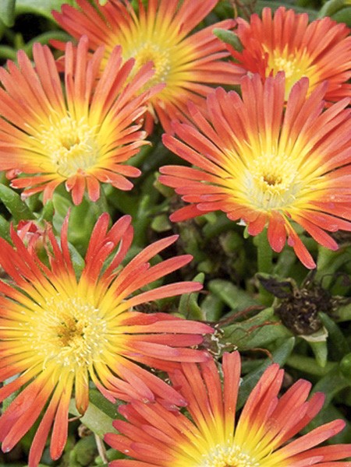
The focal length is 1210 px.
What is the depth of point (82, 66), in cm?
23.1
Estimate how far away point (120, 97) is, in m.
0.223
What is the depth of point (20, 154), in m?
0.229
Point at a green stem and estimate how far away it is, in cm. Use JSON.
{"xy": [264, 264], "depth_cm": 23.0}
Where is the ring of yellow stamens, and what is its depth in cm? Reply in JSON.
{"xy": [68, 332], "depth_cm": 21.4}
